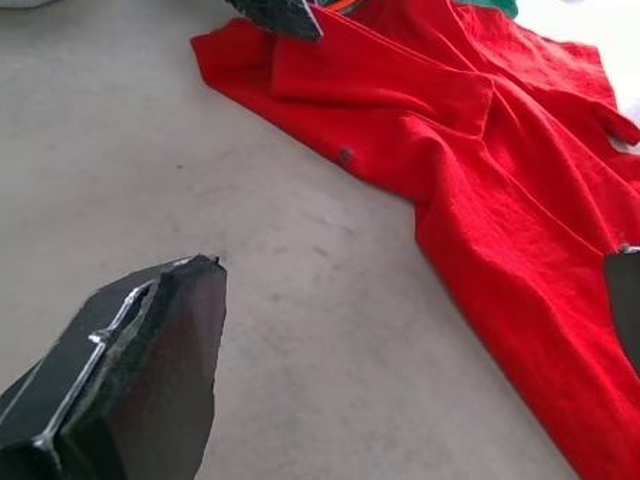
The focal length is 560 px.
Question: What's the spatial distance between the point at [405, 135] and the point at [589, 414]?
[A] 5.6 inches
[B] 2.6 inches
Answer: A

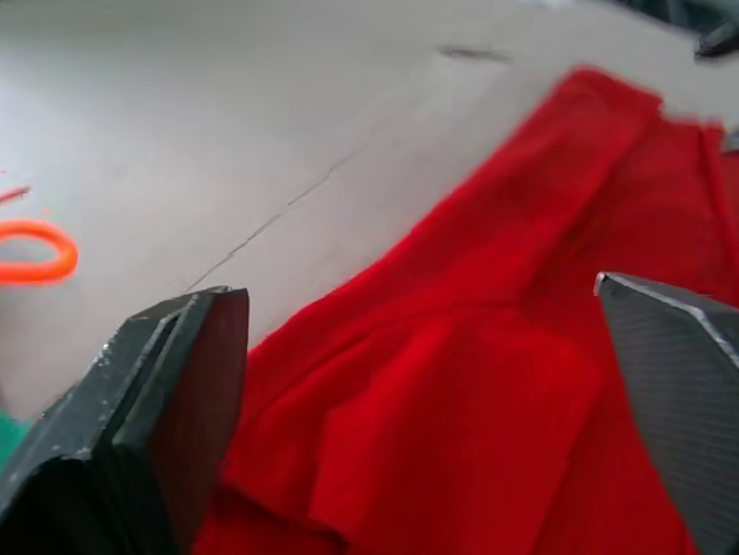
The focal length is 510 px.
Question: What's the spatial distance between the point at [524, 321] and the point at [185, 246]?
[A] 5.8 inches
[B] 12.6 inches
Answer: A

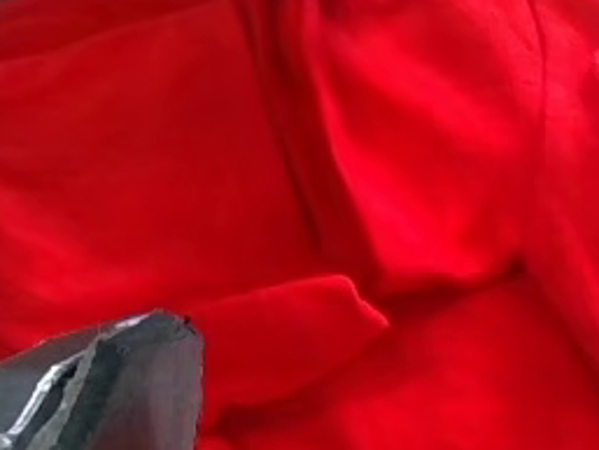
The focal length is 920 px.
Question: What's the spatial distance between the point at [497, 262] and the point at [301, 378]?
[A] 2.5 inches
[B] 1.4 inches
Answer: A

